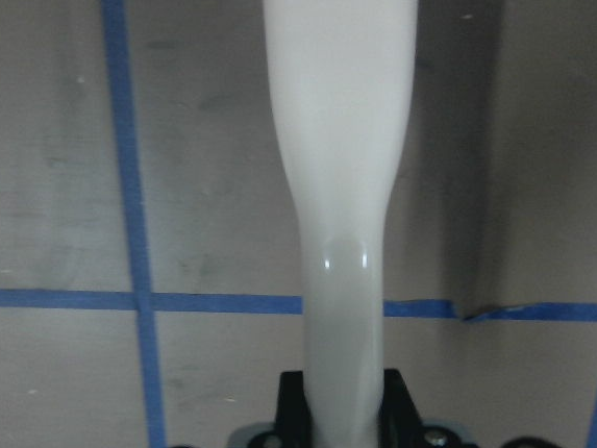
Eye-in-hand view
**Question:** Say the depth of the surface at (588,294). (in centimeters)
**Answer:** Approximately 23.3 centimeters.

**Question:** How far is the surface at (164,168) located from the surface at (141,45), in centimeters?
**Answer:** Approximately 5.3 centimeters.

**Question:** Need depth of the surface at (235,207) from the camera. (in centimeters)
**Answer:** Approximately 22.5 centimeters.

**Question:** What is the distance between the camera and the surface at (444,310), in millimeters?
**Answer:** Approximately 238 millimeters.

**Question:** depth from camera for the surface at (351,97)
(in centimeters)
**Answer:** Approximately 12.3 centimeters.

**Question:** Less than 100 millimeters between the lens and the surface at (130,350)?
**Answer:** No.

